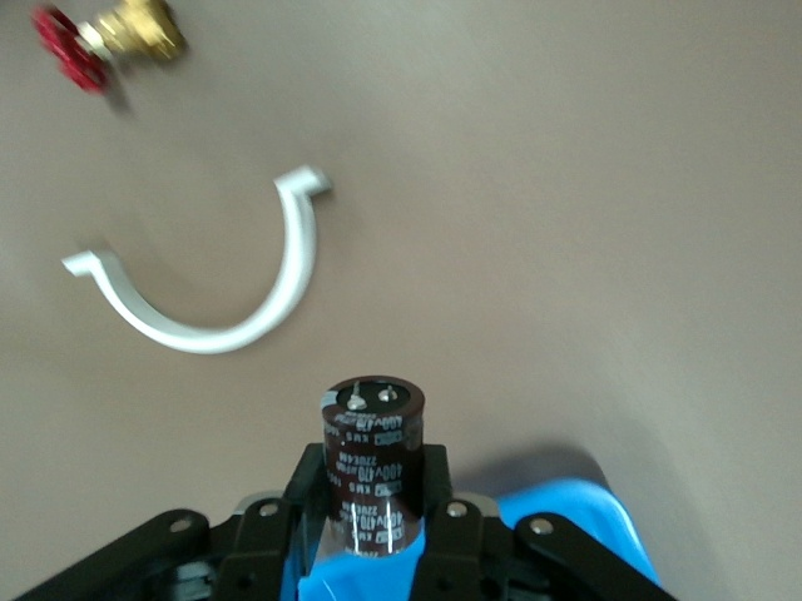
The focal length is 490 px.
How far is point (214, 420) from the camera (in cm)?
37.9
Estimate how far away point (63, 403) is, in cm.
39.8
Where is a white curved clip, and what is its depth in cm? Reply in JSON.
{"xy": [209, 339], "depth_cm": 33.9}
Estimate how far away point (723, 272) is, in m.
0.299
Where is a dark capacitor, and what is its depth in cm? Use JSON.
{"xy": [374, 462], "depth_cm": 13.6}
